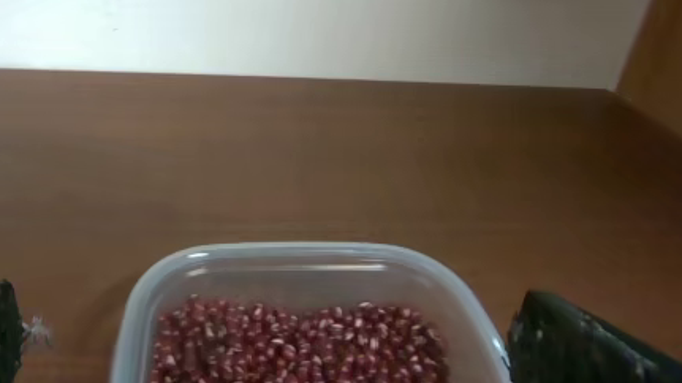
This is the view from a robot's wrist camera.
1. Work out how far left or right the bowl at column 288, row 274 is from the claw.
0.008m to the right
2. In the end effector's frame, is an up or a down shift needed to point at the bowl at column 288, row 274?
down
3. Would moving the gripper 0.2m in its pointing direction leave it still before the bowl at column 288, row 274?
no
